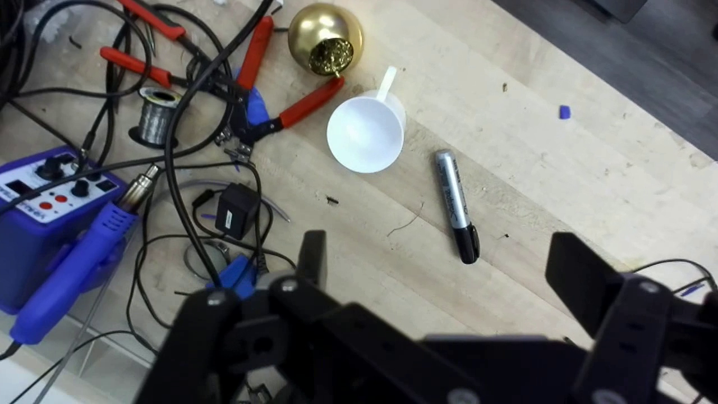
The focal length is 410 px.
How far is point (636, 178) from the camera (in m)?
0.434
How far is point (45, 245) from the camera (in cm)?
44.2
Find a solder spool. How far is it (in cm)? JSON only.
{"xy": [153, 120], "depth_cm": 46.2}
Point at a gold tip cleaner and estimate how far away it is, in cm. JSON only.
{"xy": [326, 34], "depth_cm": 37.6}
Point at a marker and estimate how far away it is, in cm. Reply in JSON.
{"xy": [452, 196], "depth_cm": 45.5}
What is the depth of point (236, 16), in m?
0.446
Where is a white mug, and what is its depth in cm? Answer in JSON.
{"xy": [364, 135], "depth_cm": 38.8}
